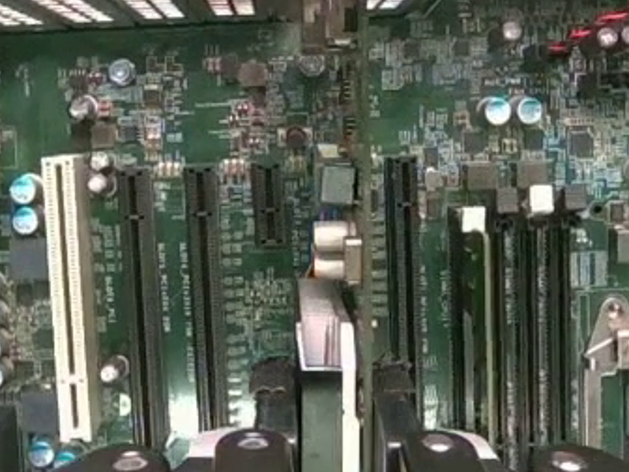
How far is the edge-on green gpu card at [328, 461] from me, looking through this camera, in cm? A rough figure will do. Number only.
13
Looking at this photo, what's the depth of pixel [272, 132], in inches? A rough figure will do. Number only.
9
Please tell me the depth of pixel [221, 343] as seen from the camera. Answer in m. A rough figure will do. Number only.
0.23
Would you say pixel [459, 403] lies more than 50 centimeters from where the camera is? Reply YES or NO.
NO
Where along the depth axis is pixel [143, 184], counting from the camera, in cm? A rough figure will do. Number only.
22
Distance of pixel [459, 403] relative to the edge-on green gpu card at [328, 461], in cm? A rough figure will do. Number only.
11
